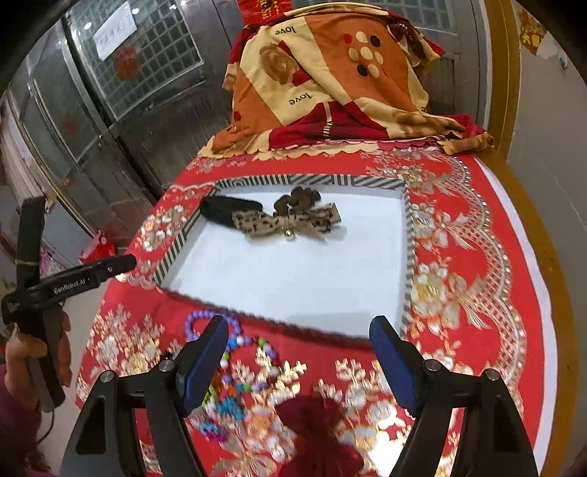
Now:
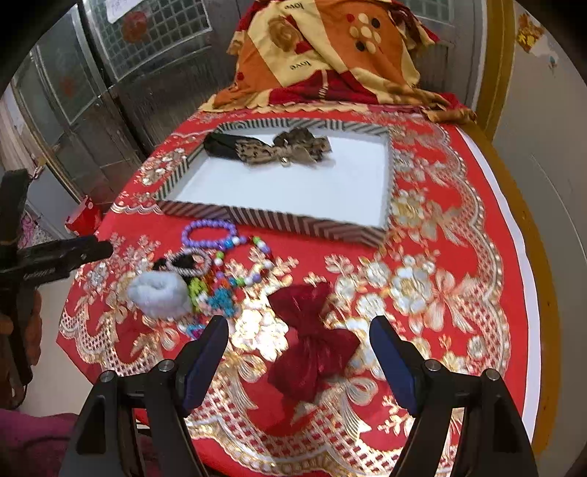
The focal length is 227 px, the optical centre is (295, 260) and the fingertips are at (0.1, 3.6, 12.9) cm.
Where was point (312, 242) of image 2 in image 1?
[322, 346]
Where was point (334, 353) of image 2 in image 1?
[342, 465]
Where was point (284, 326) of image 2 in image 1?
[293, 433]
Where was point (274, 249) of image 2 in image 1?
[281, 354]
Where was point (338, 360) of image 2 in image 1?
[346, 471]
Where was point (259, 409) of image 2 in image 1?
out of view
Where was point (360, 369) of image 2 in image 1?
[366, 471]
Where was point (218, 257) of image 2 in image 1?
[223, 359]
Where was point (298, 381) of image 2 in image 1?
out of view
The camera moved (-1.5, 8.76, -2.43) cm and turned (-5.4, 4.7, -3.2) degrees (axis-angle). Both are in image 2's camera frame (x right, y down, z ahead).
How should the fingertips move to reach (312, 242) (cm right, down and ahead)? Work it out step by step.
Match in image 1: (322, 346)
Lens distortion: small
Corrected for the turn = (322, 346) rotated by (5.4, -4.7, 3.2) degrees = (299, 323)
Disparity in y = 323 − 242 = 81 px
Pixels from centre = 323 − 260 = 63 px
Depth = (focal length × move down − pixels from centre × move ahead) ÷ disparity = (227 × 8.76 − 63 × (-2.43)) ÷ 81 = (1988.52 − (-153.09)) ÷ 81 = 2141.61 ÷ 81 = 26.4 cm
Right of the camera = (x − centre x) × depth ÷ focal length = (312 − 295) × 26.4 ÷ 227 = 2.0 cm
Down from the camera = (y − centre y) × depth ÷ focal length = (242 − 260) × 26.4 ÷ 227 = -2.1 cm
Offset = (right, down, depth) − fingertips = (2.0, -2.1, 26.4) − (0.1, 3.6, 12.9) = (1.9, -5.7, 13.5) cm
Between the fingers? no
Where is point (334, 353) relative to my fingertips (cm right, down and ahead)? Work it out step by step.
Match in image 1: (342, 465)
Lens distortion: too large to triangulate
Depth ≈ 16.8 cm
Right of the camera ≈ 3.0 cm
Down from the camera ≈ 7.4 cm
Offset = (right, down, depth) − fingertips = (3.0, 7.4, 16.8) − (0.1, 3.6, 12.9) = (2.9, 3.8, 3.9) cm
Between the fingers? no
